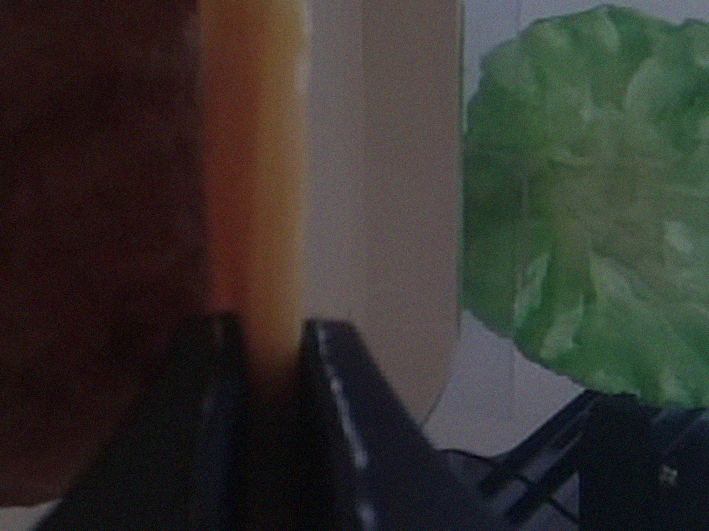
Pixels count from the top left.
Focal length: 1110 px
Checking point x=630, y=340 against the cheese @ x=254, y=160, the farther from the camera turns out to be point x=630, y=340.
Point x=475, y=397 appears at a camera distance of 13.3 in.
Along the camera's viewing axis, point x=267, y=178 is 4.0 in out.
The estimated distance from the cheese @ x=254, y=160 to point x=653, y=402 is 10.5 in.
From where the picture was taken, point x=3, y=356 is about 6.5 in away.
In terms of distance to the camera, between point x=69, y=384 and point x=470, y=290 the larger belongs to point x=470, y=290.
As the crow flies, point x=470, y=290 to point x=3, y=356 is 7.7 in.
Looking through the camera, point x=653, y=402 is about 13.6 in away.
